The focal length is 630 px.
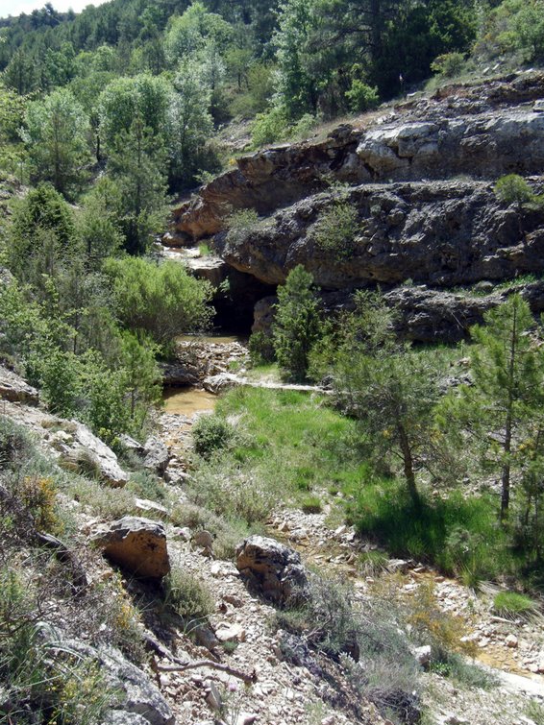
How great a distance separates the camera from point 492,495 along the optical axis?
39.6ft

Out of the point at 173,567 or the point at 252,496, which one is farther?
the point at 252,496

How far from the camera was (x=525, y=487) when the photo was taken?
1062 centimetres

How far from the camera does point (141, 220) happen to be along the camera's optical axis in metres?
30.7

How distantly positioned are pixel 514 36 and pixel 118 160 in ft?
66.9

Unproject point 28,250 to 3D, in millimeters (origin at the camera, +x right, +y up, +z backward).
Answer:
(-7894, 3640, -20208)

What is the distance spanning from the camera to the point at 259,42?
5741cm

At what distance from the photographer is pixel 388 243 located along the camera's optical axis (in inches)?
852

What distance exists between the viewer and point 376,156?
23609mm

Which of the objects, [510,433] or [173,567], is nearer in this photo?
[173,567]

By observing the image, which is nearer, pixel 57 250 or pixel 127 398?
pixel 127 398

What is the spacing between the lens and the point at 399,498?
1239cm

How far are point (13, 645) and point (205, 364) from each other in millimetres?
20822

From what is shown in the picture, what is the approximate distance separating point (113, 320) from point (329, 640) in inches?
587

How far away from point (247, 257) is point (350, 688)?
71.0ft

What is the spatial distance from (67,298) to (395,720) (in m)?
14.8

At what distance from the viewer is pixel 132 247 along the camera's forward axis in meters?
31.0

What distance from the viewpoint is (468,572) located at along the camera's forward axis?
10520 millimetres

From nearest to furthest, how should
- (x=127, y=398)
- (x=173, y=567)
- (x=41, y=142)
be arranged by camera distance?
1. (x=173, y=567)
2. (x=127, y=398)
3. (x=41, y=142)

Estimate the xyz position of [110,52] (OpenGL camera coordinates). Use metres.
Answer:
(-17.57, 33.65, -68.03)

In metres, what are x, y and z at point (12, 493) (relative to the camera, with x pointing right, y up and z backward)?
(-2.09, -1.05, -4.99)

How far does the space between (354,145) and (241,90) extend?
3232 centimetres

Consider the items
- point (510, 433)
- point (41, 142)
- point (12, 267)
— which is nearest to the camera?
point (510, 433)
